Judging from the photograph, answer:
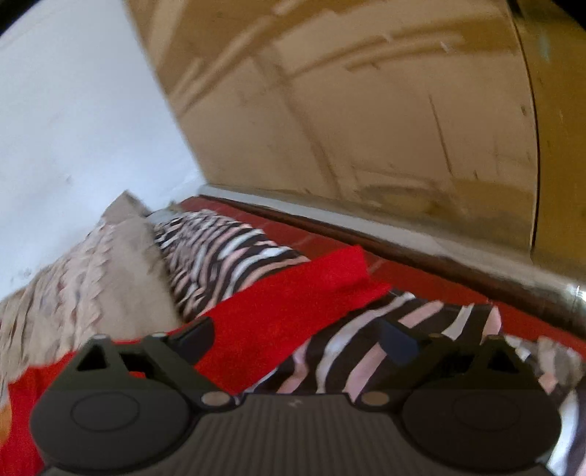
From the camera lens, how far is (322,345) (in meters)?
0.192

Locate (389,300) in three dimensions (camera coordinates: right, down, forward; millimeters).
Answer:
(78, 38, 217)

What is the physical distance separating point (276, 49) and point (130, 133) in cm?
101.1

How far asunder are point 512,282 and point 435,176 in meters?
0.172

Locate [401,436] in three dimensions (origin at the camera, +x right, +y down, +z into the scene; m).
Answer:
(0.021, 0.036, 0.042)

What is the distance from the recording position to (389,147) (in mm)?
348

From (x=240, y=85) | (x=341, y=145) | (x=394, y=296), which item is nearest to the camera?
(x=394, y=296)

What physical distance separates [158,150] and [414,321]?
1312mm

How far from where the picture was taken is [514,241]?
0.261 m

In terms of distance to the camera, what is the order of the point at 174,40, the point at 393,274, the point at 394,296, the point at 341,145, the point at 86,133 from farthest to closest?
1. the point at 86,133
2. the point at 174,40
3. the point at 341,145
4. the point at 393,274
5. the point at 394,296

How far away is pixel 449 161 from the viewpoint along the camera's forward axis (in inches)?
11.16

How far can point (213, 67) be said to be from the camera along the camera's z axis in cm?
55.4

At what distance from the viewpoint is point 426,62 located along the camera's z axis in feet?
0.715

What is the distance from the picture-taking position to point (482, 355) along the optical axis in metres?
0.066

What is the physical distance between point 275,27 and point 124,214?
86.5 cm

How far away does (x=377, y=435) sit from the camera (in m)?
0.043

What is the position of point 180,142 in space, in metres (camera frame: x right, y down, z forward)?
(-0.566, -0.549, 1.153)

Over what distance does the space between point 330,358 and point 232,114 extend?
0.679 metres

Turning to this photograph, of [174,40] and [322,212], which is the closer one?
[322,212]

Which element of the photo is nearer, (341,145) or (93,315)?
(93,315)

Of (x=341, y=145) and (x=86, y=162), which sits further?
(x=86, y=162)

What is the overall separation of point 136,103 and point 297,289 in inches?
51.04

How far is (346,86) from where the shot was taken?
330mm
